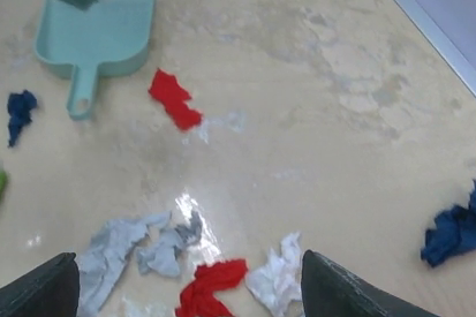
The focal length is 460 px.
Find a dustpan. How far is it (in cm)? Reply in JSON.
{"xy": [93, 44], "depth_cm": 55.5}
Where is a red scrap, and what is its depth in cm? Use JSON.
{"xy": [165, 90], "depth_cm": 52.4}
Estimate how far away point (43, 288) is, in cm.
11.2
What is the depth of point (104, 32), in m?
0.560
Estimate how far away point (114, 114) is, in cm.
52.0
